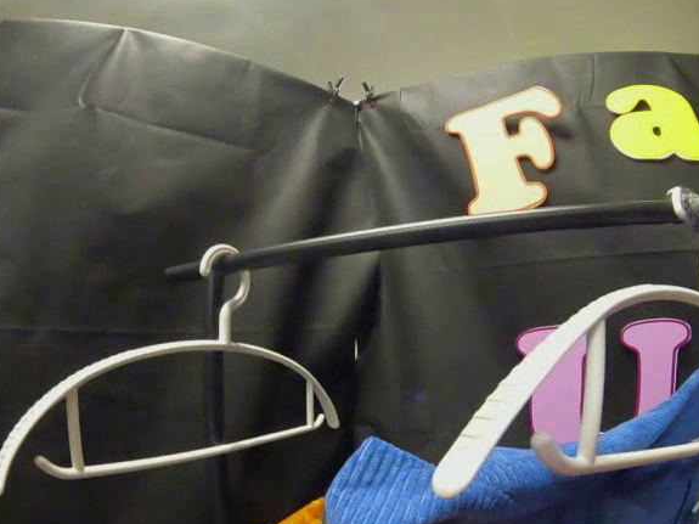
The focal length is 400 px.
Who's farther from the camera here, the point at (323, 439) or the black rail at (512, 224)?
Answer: point at (323, 439)
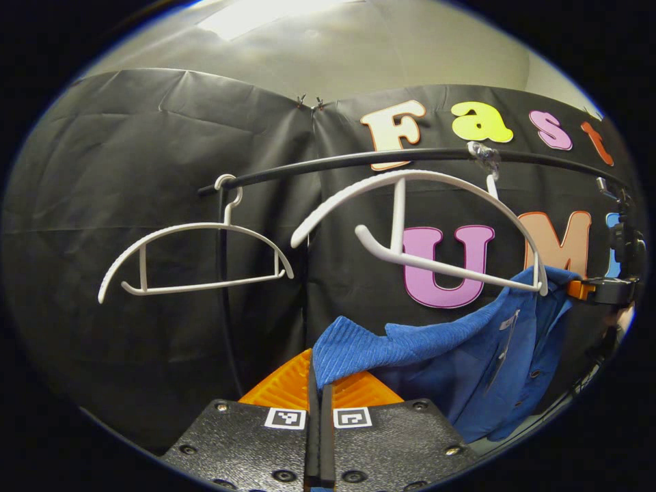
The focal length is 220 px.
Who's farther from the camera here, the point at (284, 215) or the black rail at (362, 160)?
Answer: point at (284, 215)
